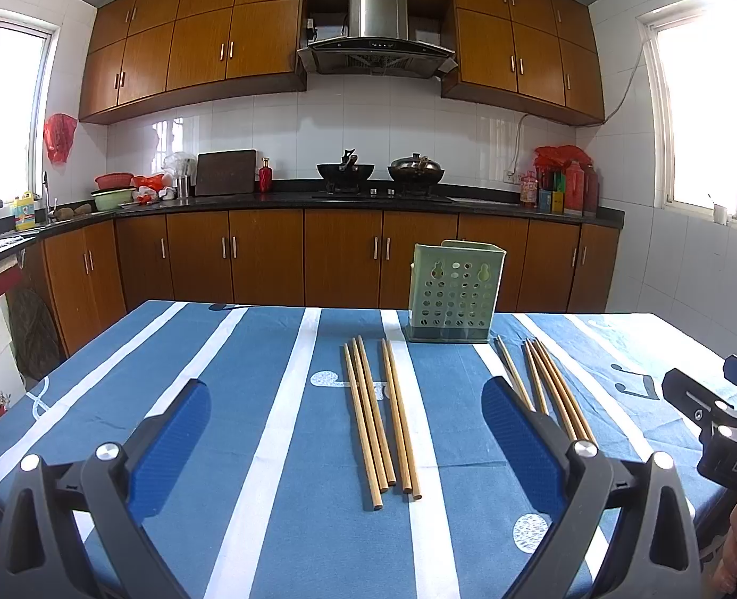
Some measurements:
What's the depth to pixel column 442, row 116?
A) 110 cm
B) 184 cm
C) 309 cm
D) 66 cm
B
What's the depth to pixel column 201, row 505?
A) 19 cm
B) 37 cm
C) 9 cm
A
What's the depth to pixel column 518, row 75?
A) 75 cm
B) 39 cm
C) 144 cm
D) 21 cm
C
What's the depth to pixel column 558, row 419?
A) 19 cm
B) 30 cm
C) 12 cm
B
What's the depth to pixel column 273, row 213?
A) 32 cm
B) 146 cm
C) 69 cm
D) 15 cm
B
